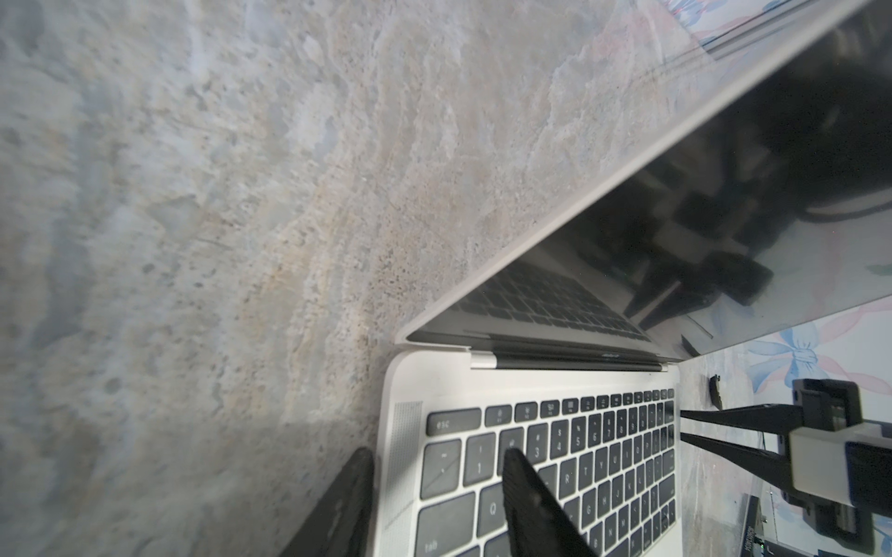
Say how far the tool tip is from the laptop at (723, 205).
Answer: I'd put it at 9.2 centimetres.
